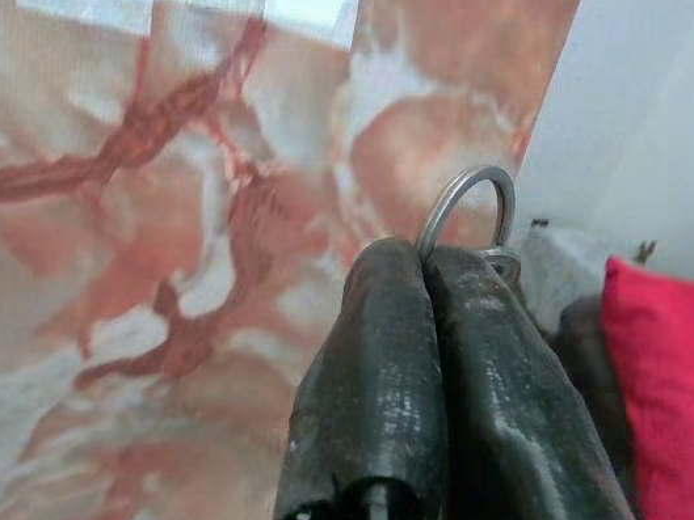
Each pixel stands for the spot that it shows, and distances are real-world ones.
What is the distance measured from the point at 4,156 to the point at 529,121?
0.21 metres

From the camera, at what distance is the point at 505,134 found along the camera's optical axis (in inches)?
9.30

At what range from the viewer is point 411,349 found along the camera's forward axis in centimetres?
6.1

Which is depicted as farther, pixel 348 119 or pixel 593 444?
pixel 348 119

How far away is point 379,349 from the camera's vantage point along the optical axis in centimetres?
6.1

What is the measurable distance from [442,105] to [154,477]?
0.22 m

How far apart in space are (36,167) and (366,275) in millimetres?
139

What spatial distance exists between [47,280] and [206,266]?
0.06m

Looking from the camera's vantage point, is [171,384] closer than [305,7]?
No

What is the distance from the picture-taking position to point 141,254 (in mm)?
199

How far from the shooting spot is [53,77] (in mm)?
159

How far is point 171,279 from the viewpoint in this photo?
8.28 inches

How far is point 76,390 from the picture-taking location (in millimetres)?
214

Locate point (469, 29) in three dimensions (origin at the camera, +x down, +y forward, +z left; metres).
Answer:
(-0.097, 0.211, -0.051)

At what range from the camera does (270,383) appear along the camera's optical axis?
0.26m

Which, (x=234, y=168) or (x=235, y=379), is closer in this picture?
(x=234, y=168)

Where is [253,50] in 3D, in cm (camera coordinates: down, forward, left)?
(-7.5, 18.4, 3.3)

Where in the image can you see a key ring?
(469, 203)
